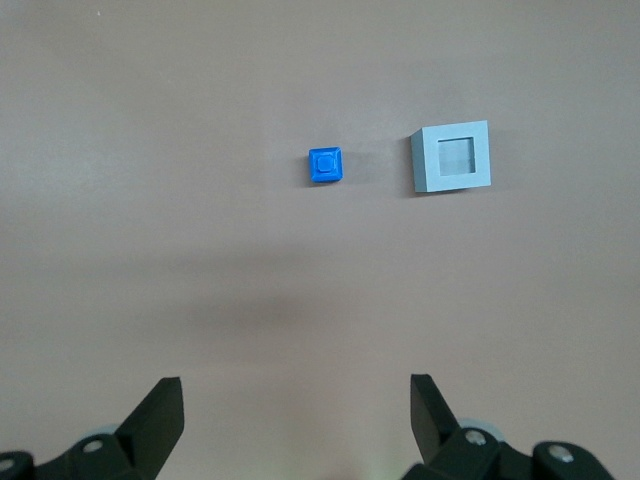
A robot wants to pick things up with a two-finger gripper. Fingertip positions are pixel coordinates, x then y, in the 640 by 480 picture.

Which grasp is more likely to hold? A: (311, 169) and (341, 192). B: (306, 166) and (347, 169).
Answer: B

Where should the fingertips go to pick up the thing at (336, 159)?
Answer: [[304, 166], [348, 164]]

